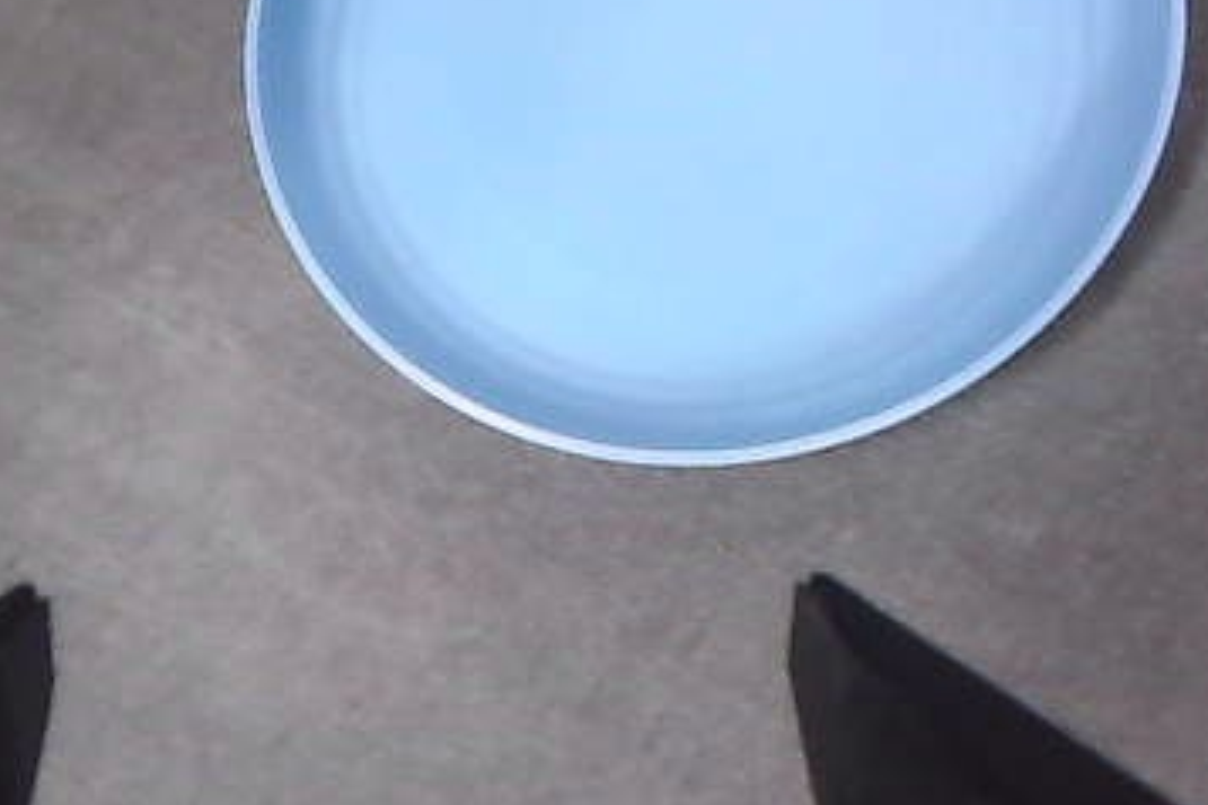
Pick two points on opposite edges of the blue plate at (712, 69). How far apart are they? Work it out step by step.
Physical size ≈ 19.9 cm
Edges: (248, 37), (1182, 37)
Size in the image = 1182 - 248 = 934 px
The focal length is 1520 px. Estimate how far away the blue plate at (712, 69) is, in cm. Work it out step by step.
Depth = focal length · physical size / size in the image = 1520 · 19.9 / 934 = 32.4 cm
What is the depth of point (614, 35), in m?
0.36
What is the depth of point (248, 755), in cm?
33.1
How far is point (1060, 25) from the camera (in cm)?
33.1
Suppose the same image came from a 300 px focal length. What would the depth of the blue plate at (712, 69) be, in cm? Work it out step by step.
Depth = focal length · physical size / size in the image = 300 · 19.9 / 934 = 6.4 cm
